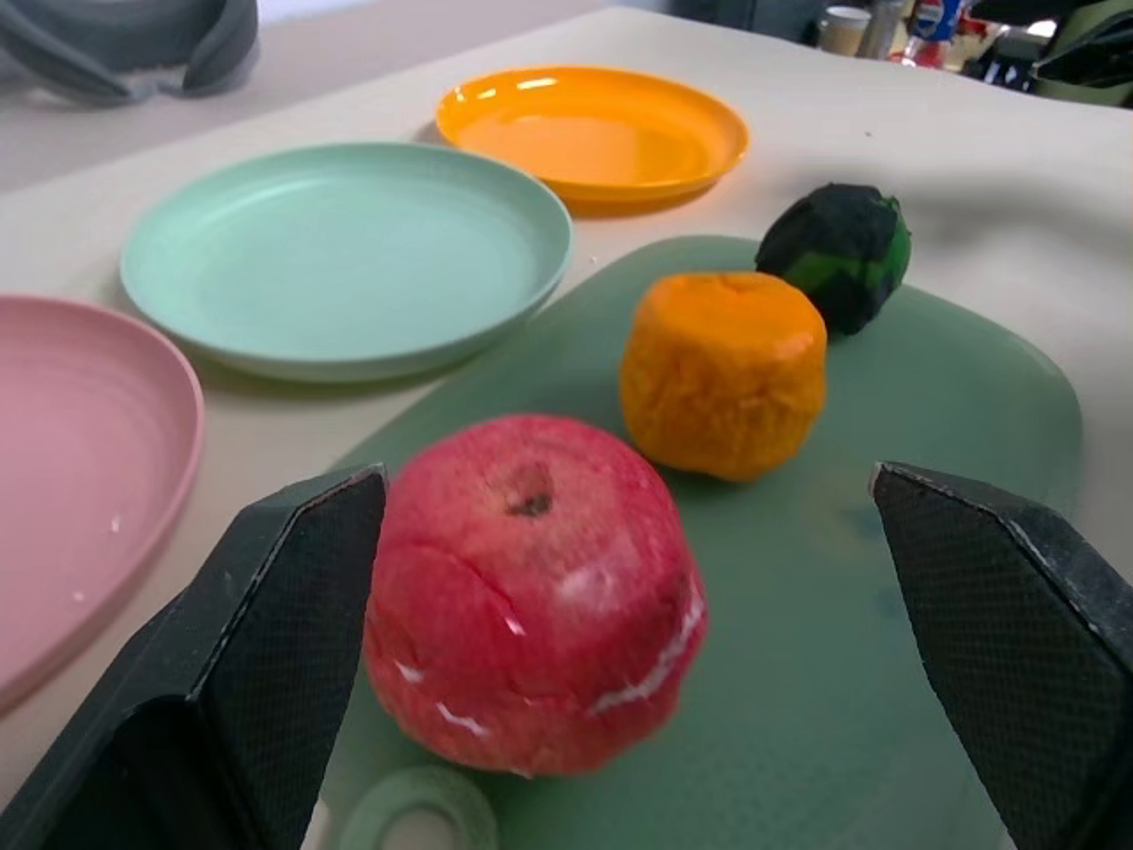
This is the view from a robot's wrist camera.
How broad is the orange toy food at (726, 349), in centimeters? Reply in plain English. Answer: For the orange toy food at (726, 349), the width is 6.2cm.
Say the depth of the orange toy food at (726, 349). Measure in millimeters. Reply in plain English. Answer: The distance from the camera to the orange toy food at (726, 349) is 199mm.
